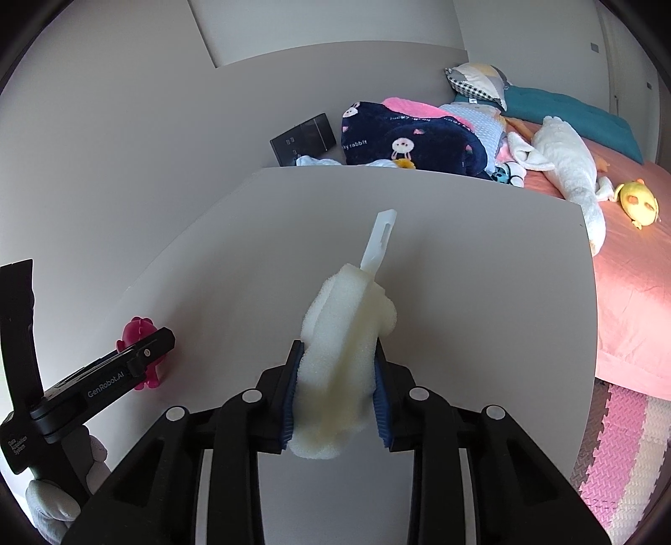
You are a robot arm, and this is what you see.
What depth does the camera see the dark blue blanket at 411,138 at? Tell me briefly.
Its depth is about 403 mm.
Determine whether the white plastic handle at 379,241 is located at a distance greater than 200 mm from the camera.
no
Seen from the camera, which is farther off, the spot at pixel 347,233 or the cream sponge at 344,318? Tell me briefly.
The spot at pixel 347,233.
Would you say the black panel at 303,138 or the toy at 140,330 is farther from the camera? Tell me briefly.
The farther one is the black panel.
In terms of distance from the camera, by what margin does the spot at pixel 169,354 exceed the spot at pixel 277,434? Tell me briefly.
Estimated 121 mm.
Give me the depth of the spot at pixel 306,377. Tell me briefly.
It's roughly 97 mm from the lens.
